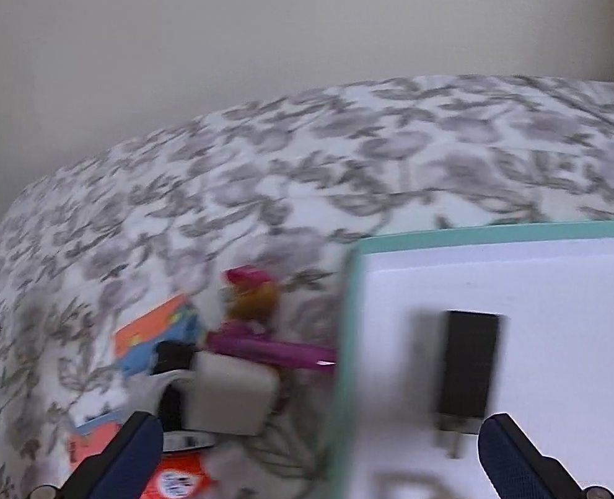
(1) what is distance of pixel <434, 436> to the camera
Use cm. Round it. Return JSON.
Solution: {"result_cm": 17}
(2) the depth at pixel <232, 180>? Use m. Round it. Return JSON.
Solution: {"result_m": 0.39}
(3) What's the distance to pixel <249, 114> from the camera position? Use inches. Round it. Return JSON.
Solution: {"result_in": 19}
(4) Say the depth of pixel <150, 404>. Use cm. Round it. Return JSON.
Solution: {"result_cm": 17}
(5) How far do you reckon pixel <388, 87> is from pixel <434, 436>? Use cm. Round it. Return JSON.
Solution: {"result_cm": 39}
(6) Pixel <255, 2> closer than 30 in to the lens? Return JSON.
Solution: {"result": true}
